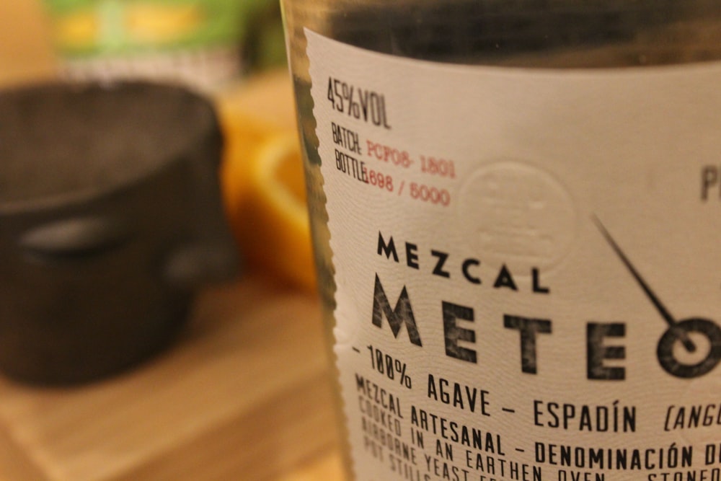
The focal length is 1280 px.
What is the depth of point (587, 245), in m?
0.175
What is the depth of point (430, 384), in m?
0.194
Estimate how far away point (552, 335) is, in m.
0.181
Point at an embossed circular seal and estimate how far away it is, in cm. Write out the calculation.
Location: (517, 215)
Opposite edges: (461, 189), (572, 242)
Size in pixels = √((572 - 461)² + (242 - 189)²) = 123 px
Physical size ≈ 1.7 cm
Distance = focal length · physical size / size in pixels = 1280 · 1.7 / 123 = 17.7 cm
